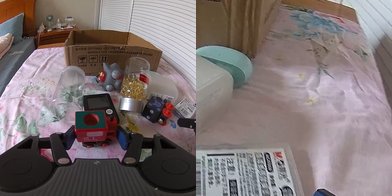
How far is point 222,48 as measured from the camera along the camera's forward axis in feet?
0.78

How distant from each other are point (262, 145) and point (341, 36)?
228 mm

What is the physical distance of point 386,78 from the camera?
0.52m

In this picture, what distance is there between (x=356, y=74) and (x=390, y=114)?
0.06 meters

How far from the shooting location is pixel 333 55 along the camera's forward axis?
30.2 centimetres

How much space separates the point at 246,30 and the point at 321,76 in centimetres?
8.6

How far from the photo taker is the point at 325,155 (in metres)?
0.18

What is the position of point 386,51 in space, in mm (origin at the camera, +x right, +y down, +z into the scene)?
(200, -100, 529)

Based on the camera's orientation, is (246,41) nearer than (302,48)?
Yes

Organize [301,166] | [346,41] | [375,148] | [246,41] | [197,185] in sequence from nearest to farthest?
1. [197,185]
2. [301,166]
3. [375,148]
4. [246,41]
5. [346,41]

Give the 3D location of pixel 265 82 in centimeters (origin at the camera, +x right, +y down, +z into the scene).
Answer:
(-2.5, -1.4, 23.8)

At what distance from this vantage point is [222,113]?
0.639ft

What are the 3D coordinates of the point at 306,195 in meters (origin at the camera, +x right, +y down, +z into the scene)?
(0.010, 0.059, 0.155)

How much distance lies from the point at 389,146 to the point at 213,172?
0.14 meters

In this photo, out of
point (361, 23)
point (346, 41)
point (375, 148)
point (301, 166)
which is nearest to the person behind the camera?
point (301, 166)

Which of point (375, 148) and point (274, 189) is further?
point (375, 148)

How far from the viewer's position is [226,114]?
0.20 m

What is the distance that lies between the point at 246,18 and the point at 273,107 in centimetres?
8.4

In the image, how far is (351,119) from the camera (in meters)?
0.22

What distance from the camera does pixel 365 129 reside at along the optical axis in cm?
21.3

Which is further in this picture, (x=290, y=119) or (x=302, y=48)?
(x=302, y=48)

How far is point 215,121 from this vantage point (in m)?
0.19

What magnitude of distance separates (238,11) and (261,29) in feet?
0.10
